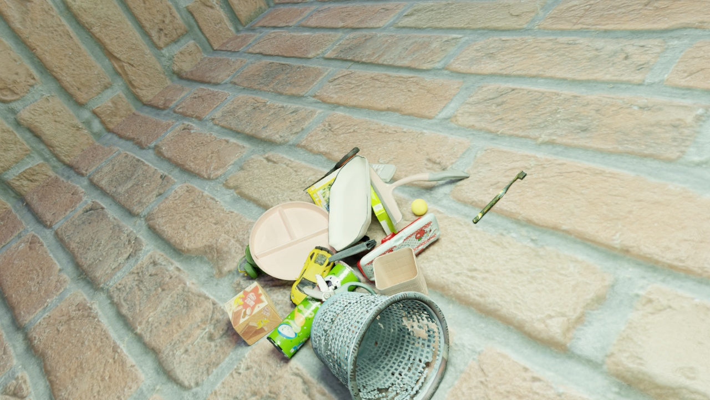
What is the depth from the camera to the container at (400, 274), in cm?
105.8
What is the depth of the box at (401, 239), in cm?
116.4
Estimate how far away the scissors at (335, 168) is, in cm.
145.4
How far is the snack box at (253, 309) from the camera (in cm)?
119.9
